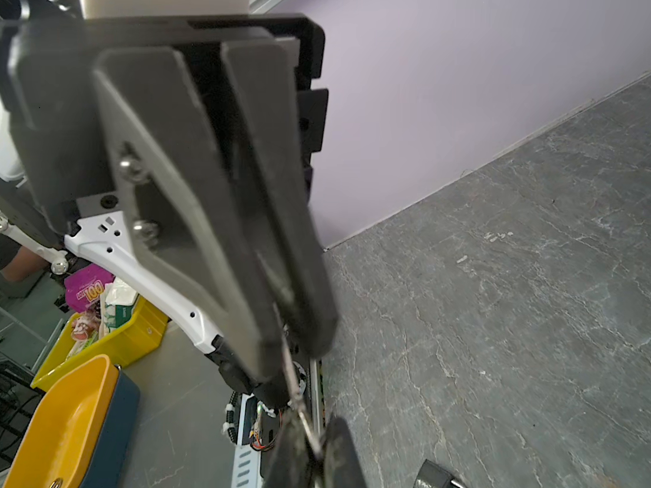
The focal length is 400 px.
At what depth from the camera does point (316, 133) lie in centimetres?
16.3

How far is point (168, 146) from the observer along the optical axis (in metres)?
0.088

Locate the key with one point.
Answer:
[300, 408]

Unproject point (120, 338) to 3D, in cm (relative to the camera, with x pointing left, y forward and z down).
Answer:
(40.3, 77.4, 17.1)

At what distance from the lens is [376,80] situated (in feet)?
2.067

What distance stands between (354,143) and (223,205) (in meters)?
0.624

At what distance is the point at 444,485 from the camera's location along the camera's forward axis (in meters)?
0.377

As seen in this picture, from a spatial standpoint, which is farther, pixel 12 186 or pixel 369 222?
pixel 369 222

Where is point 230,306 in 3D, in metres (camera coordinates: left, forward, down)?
(0.020, 0.085, 0.012)

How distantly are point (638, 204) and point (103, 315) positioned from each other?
861 mm

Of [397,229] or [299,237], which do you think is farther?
[397,229]

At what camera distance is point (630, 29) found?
0.616 metres

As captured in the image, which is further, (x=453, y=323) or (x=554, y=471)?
(x=453, y=323)

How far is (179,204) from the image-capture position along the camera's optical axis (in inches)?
3.50

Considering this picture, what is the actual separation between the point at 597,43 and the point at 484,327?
483mm

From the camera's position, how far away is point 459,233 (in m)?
0.588

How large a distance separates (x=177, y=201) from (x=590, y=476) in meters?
0.392

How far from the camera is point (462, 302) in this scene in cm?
50.8
